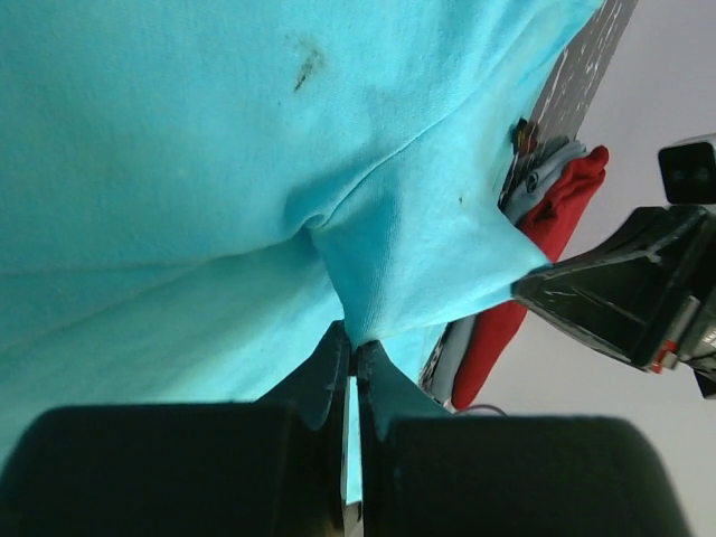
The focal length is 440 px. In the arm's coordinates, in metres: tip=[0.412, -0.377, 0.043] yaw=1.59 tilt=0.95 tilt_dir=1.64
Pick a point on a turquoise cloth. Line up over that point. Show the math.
Turquoise cloth: at (232, 173)
Where the gripper would land: (303, 298)
Error right in the picture ≈ -0.019 m
Error up in the picture ≈ 0.064 m
Picture right, in the arm's axes = (cos(yaw), sin(yaw)) = (cos(1.59), sin(1.59)) = (-0.019, 1.000)
Picture up, in the arm's axes = (-sin(yaw), cos(yaw)) = (-1.000, -0.019)
Move = error right × picture right + error up × picture up = -0.019 × (-0.019, 1.000) + 0.064 × (-1.000, -0.019) = (-0.064, -0.020) m
Target = tip + move = (0.412, -0.377) + (-0.064, -0.020) = (0.348, -0.397) m
Distance to move = √((-0.064)² + (-0.020)²) = 0.067 m
Lined up before the move (within 0.02 m)? 0.067 ≥ 0.02, so no
